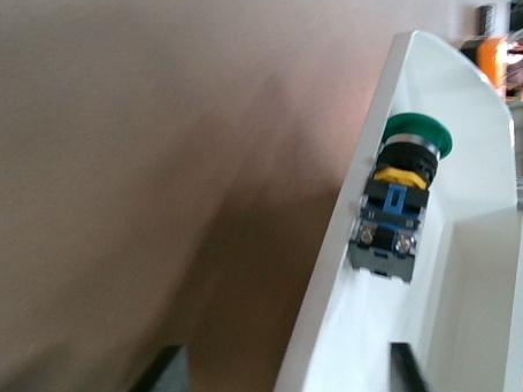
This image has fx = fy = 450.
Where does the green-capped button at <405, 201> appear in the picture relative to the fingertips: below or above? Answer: Above
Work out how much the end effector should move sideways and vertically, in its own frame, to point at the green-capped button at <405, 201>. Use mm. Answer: Right by 48 millimetres, up by 56 millimetres
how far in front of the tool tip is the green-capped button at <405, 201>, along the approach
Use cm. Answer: Roughly 3.3 centimetres
